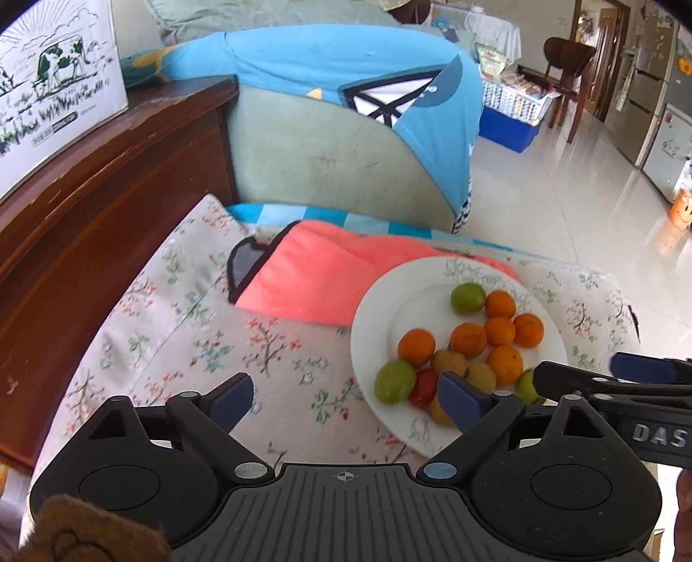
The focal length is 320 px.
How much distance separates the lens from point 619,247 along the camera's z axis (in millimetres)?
976

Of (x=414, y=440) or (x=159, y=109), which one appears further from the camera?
(x=159, y=109)

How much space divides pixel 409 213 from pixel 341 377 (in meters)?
0.24

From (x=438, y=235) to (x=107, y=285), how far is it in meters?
0.38

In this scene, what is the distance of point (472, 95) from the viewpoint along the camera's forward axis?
0.28 metres

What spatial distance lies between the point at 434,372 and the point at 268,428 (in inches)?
5.29

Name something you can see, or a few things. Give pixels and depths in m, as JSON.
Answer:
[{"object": "flowered cloth", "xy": [194, 341], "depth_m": 0.276}, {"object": "pink towel", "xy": [328, 276], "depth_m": 0.297}, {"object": "wooden cabinet", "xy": [87, 207], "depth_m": 0.199}, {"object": "white plate", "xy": [368, 341], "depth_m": 0.260}]

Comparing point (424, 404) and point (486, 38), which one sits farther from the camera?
point (486, 38)

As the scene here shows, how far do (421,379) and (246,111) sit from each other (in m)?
0.38

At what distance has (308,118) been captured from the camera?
342 mm

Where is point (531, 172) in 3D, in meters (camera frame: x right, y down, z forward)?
(0.889, -0.611, 1.284)

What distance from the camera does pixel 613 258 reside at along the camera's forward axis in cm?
92.0

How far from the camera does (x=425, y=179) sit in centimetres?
35.8

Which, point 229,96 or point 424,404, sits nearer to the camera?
point 424,404

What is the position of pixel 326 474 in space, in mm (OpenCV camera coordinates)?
(-4, 35, 58)

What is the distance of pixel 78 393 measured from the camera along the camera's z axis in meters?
0.20

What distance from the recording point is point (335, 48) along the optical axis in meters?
0.27

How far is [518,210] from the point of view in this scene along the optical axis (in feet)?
3.44
